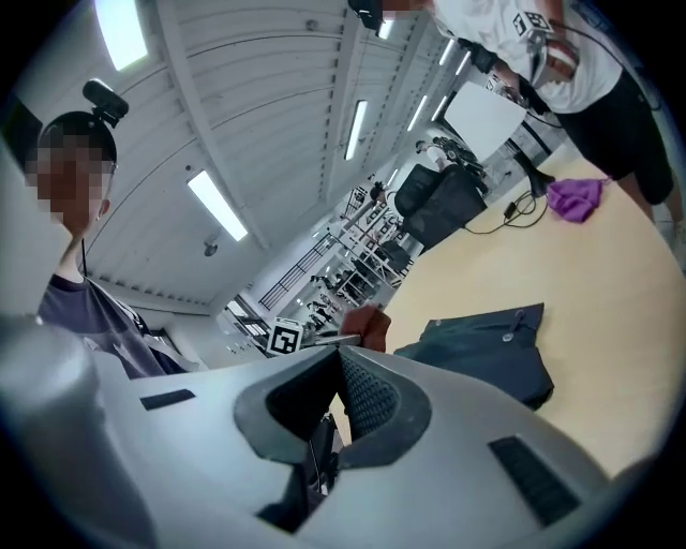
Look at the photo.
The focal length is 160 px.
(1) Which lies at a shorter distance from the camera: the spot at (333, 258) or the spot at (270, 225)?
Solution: Looks like the spot at (270, 225).
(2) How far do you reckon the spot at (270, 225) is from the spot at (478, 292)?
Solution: It's about 3.48 meters.
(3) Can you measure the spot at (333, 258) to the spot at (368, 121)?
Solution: 3.25 meters or so.
